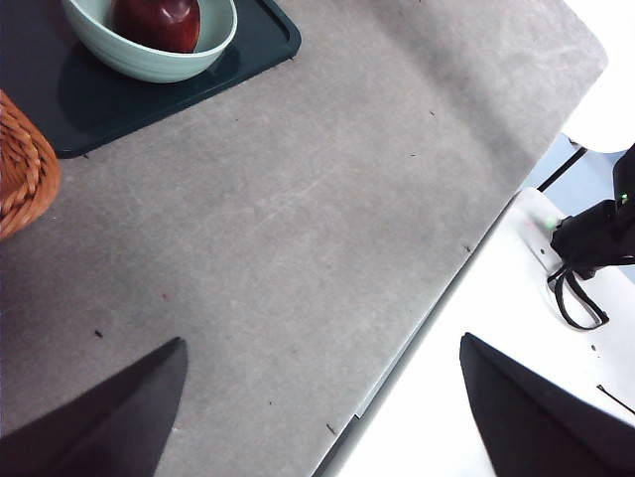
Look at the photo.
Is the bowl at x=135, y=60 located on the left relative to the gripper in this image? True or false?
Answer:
True.
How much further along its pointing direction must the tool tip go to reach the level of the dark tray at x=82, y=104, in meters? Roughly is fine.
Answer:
Something like 0.23 m.
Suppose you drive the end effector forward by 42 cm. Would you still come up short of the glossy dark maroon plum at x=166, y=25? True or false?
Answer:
False.
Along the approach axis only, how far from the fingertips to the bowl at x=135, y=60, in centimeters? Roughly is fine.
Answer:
22 cm ahead.
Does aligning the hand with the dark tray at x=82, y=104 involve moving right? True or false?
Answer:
False.
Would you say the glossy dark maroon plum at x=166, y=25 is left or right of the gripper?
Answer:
I'm going with left.
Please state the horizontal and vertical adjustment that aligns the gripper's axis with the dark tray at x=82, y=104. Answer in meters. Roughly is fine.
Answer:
Aligning the claw with the dark tray at x=82, y=104 in gripper coordinates takes 0.17 m left and 0.05 m up.
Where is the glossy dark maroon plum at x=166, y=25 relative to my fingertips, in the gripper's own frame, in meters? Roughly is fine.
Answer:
Go 0.11 m left, 0.10 m up and 0.24 m forward.
